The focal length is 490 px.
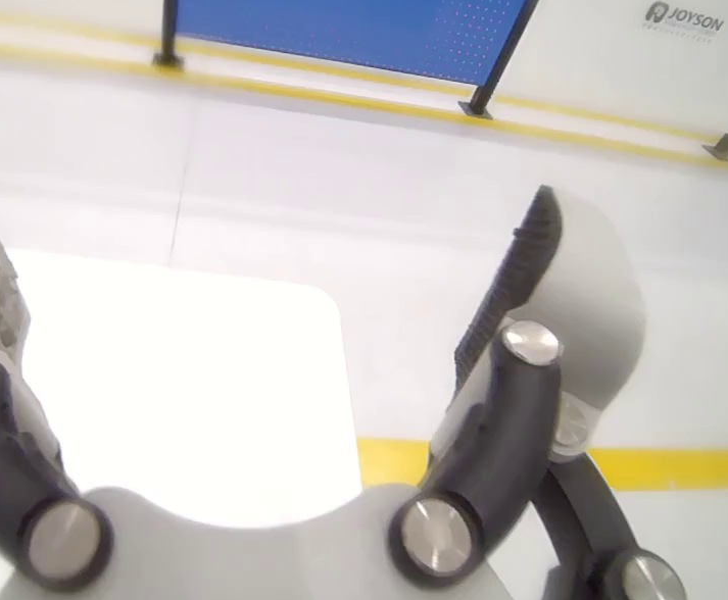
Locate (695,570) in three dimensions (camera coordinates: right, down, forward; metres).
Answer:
(0.659, 0.538, 1.164)

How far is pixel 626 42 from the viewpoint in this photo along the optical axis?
2.18 metres

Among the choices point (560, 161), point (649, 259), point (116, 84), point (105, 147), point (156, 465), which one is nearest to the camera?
point (156, 465)

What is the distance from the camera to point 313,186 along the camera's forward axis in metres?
1.57

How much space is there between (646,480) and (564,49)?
5.744 feet

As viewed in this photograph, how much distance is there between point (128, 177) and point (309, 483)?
1278 millimetres

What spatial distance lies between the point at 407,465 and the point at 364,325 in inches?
13.25

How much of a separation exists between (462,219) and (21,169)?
1391mm

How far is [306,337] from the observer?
45.8cm

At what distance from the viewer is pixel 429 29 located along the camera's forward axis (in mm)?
1970

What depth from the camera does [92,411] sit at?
1.163ft

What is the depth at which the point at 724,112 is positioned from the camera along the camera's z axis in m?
2.57

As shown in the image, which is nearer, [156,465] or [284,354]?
[156,465]

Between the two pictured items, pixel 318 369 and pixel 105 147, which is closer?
pixel 318 369

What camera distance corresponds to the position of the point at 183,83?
67.65 inches

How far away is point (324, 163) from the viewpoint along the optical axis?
1661mm

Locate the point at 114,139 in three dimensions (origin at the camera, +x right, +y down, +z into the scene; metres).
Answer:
(-0.806, -0.511, 1.434)

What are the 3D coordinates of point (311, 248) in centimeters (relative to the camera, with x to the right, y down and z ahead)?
(-14.8, -14.3, 139.9)

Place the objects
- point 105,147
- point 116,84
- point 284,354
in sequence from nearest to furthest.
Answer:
point 284,354 < point 105,147 < point 116,84

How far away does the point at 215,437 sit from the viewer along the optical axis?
0.38 m

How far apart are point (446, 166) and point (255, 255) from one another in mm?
888

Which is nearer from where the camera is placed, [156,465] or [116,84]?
[156,465]

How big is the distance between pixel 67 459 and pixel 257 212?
1155 mm
